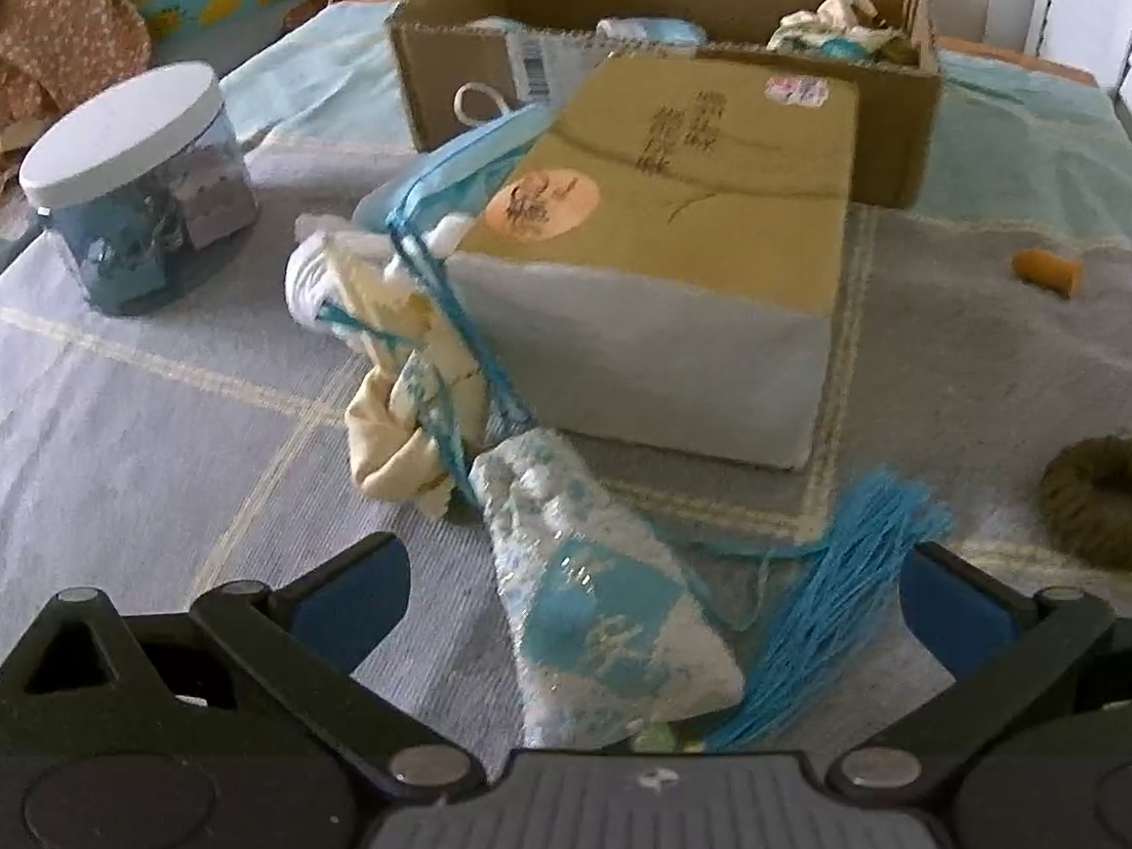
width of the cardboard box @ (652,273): 9.1 centimetres.
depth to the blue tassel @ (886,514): 19.0 centimetres.
